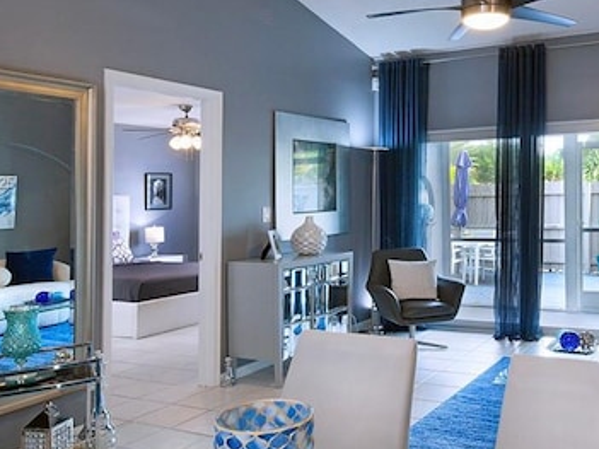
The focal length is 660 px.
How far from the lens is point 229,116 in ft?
16.4

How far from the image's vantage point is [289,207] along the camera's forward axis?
5.72m

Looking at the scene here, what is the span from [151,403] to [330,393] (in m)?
2.62

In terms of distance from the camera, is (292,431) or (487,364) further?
(487,364)

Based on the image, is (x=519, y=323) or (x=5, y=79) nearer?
(x=5, y=79)

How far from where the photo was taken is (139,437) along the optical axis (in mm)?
2348

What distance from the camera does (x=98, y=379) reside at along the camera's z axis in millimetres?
3150

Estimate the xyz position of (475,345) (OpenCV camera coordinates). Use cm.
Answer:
(164, 112, 613)

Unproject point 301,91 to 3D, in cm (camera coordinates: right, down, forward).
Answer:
(2, -120, 588)

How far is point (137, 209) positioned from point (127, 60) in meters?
6.00

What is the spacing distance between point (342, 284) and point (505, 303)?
1.67 meters

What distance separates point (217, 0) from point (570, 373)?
391 centimetres

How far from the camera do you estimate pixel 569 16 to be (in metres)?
5.60

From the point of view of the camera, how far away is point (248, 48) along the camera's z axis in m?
5.16

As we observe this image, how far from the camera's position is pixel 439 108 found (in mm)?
6810

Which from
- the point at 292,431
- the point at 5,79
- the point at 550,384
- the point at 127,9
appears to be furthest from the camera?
the point at 127,9

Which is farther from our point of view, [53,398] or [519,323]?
[519,323]

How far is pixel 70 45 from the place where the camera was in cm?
378

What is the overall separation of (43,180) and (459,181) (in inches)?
178

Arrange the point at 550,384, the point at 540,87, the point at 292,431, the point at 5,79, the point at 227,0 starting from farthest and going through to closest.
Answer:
the point at 540,87, the point at 227,0, the point at 5,79, the point at 550,384, the point at 292,431

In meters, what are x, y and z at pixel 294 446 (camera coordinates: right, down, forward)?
(-0.01, 0.38, 1.17)

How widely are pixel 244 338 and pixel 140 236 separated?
213 inches

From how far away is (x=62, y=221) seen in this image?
384 centimetres
